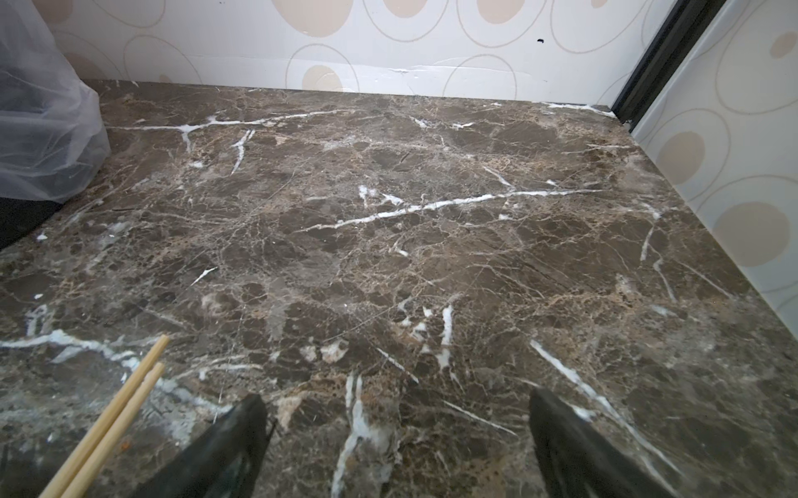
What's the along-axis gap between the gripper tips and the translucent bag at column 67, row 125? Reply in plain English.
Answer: Looks like 16.8 centimeters.
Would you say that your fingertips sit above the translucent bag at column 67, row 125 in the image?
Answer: No.
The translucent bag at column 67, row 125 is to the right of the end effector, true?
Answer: No
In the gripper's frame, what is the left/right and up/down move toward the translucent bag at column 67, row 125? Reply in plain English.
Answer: Move 25.8 centimeters left and 7.0 centimeters up.
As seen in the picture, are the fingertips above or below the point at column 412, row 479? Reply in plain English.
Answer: In the picture, the fingertips are above the point at column 412, row 479.
